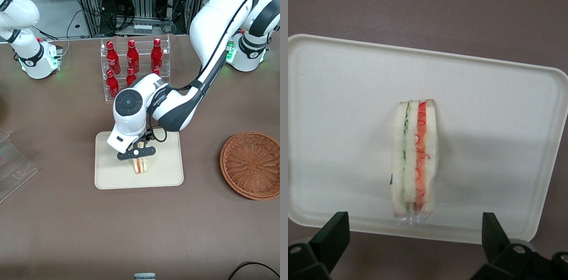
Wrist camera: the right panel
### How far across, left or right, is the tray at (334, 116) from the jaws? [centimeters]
For the tray at (334, 116): 12 cm left.

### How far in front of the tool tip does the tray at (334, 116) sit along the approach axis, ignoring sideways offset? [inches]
6 in along the approach axis.

